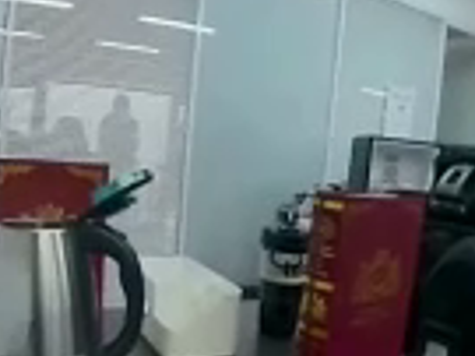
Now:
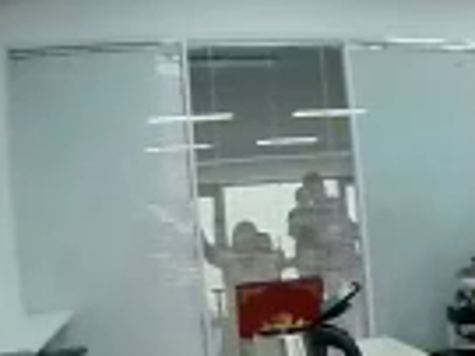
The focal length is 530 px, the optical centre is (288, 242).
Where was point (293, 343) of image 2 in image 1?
[50, 243]
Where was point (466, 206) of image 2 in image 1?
[297, 145]
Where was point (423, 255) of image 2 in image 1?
[245, 186]
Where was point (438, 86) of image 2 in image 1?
[293, 12]
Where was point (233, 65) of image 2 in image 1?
out of view
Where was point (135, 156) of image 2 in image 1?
out of view
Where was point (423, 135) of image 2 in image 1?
[268, 59]
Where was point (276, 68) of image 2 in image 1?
out of view
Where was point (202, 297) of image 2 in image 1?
out of view
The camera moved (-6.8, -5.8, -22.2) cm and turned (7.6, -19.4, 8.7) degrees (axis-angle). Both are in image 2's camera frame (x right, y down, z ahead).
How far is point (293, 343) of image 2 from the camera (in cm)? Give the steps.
Same point in image 1: (50, 243)
Lens distortion: too large to triangulate
Depth ≈ 87.2 cm
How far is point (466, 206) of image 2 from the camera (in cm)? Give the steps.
Same point in image 1: (297, 145)
Lens distortion: too large to triangulate
Depth ≈ 371.7 cm
